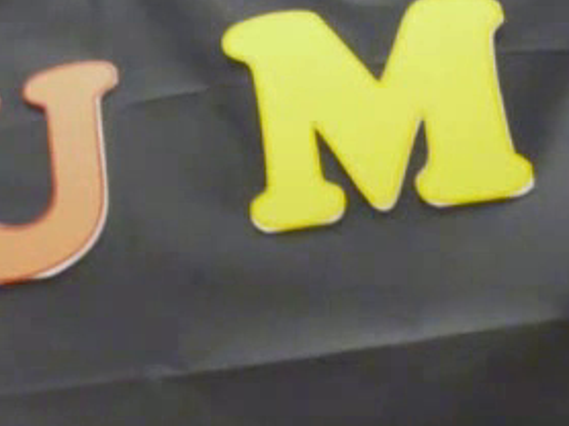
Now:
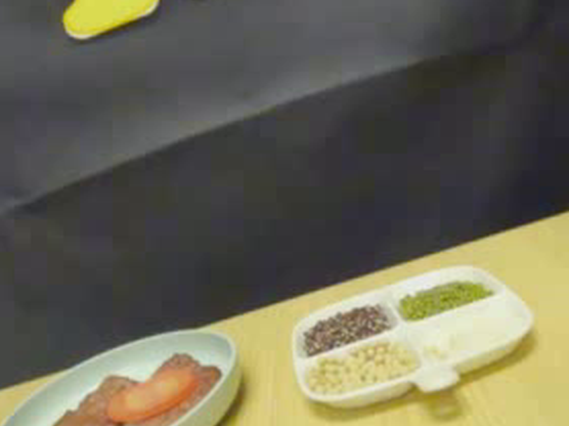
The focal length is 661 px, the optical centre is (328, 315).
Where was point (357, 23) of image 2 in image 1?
[516, 271]
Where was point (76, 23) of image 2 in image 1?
[263, 215]
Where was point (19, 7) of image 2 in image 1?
[208, 178]
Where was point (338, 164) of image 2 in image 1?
[474, 391]
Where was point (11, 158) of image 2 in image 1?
[178, 329]
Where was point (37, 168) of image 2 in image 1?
[202, 345]
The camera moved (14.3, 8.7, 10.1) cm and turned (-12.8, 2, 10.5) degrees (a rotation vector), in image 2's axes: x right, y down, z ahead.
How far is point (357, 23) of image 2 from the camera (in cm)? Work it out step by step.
Same point in image 1: (516, 271)
Lens distortion: too large to triangulate
Depth by eye ≈ 66.0 cm
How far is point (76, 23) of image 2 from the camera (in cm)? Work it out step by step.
Same point in image 1: (263, 215)
Lens distortion: too large to triangulate
Depth by eye ≈ 63.8 cm
